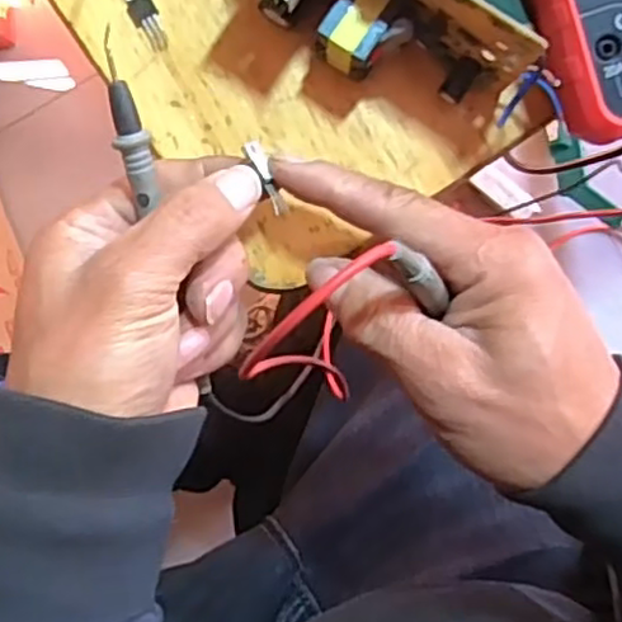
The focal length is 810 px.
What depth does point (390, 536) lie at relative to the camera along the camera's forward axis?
0.53 metres

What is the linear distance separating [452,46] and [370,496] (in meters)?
0.32

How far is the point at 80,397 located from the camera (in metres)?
0.26

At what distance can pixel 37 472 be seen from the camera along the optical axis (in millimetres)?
258

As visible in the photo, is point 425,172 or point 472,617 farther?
point 472,617

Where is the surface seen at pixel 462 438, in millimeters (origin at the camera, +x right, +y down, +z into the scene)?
(51, 43, 283)

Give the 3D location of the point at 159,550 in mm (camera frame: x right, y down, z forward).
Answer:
(-56, 87, 308)

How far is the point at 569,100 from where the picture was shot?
0.30 metres

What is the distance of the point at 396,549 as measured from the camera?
0.52 m

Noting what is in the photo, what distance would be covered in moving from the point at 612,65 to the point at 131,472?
22.1 cm

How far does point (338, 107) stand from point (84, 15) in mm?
114

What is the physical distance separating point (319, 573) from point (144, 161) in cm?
31.9

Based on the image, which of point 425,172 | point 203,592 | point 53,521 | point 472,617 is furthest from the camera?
point 203,592

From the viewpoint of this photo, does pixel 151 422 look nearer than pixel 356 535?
Yes

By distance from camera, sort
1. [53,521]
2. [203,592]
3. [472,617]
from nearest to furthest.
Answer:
[53,521] → [472,617] → [203,592]

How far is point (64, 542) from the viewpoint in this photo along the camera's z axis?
262 mm

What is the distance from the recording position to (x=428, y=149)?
1.077 feet

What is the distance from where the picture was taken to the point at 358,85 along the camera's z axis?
32.6 cm

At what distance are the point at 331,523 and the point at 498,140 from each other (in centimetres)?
29.4

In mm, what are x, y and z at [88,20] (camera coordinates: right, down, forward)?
(-94, -122, 329)

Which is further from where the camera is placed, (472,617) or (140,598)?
(472,617)

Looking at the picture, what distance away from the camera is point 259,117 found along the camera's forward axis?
1.078 ft

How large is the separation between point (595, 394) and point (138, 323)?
0.15 meters
